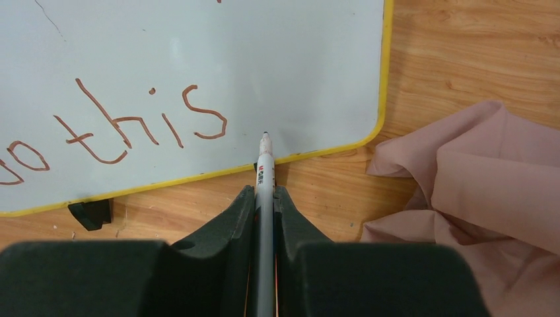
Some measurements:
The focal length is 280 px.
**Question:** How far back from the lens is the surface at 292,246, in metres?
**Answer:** 0.074m

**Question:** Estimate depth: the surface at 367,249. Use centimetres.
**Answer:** 3.4cm

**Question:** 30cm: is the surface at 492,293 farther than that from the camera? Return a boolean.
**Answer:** false

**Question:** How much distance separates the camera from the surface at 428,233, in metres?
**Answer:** 0.187m

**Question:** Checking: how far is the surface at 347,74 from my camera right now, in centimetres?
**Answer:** 19.2cm

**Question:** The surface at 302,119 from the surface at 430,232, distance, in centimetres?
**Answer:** 11.6cm

